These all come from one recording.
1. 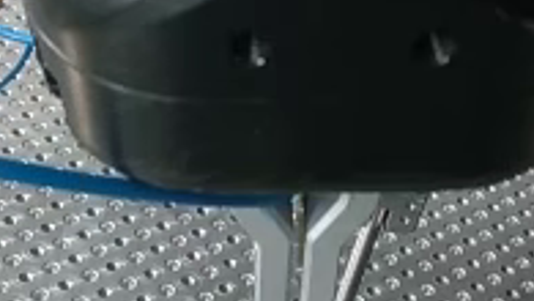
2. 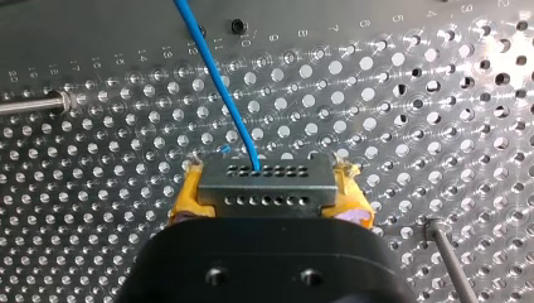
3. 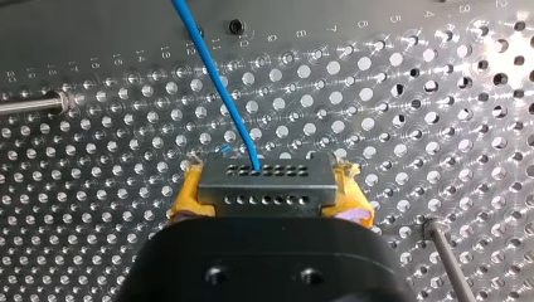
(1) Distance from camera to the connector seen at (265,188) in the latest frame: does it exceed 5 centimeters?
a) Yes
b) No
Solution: a
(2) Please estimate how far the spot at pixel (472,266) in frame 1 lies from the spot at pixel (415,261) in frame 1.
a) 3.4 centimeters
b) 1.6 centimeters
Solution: a
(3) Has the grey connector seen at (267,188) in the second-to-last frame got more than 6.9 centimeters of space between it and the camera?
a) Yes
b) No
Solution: a
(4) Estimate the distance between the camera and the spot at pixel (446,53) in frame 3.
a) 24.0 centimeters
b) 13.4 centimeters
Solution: a
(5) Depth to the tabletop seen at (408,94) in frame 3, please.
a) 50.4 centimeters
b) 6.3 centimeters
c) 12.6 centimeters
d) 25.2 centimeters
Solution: d
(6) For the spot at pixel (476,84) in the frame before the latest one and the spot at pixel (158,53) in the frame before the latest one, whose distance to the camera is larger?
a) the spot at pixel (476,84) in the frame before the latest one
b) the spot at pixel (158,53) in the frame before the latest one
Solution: b
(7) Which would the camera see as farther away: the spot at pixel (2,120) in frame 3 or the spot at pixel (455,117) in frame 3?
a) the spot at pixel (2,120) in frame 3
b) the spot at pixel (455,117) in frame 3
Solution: a
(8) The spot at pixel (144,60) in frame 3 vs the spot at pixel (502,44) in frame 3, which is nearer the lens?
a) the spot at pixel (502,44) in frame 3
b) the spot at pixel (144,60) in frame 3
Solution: a
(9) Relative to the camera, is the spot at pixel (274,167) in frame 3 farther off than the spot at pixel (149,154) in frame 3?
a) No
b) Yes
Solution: a
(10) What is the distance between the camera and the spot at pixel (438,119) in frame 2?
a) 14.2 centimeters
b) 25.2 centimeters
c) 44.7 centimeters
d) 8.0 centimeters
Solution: b
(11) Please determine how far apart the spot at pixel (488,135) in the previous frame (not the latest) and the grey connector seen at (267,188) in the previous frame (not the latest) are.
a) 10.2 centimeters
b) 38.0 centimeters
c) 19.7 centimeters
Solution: c
